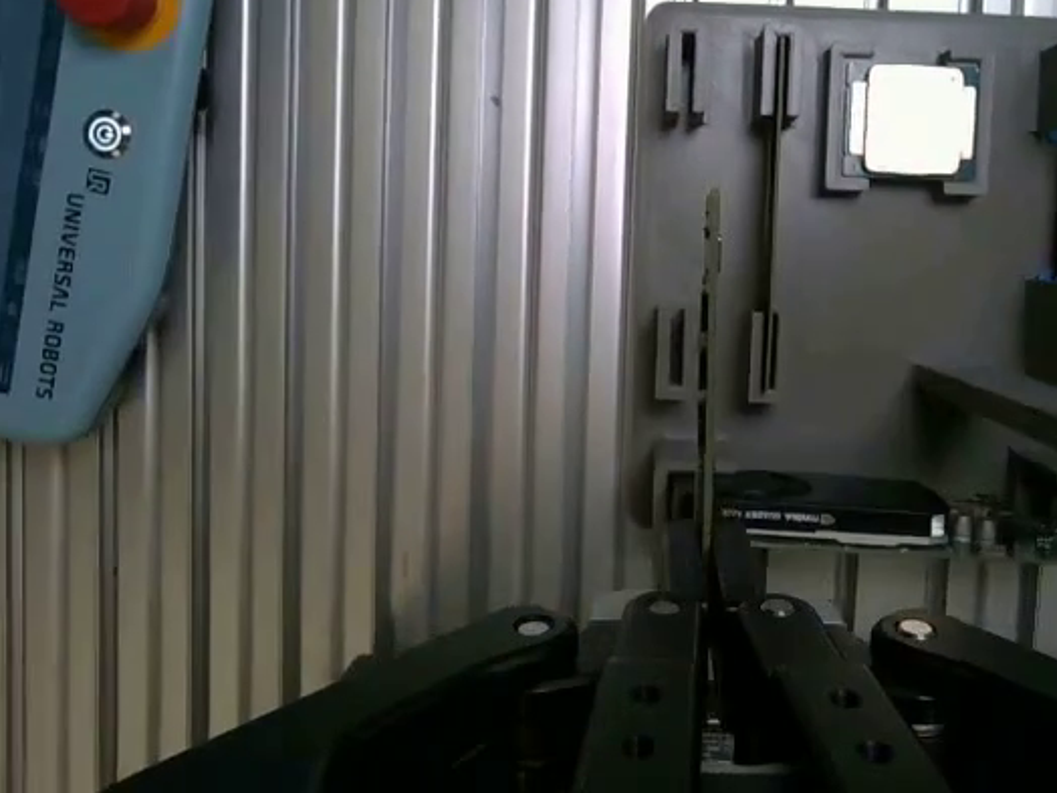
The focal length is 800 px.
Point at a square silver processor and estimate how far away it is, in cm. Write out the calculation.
Pixel: (912, 116)
Edge pixels: (850, 121), (975, 121)
Size in the image = 975 - 850 = 125 px
Real size ≈ 4.9 cm
Distance from the camera = focal length × real size / size in the image = 800 × 4.9 / 125 = 31.4 cm
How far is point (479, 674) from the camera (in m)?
0.09
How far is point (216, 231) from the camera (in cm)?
33.3
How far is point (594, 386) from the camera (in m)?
0.34
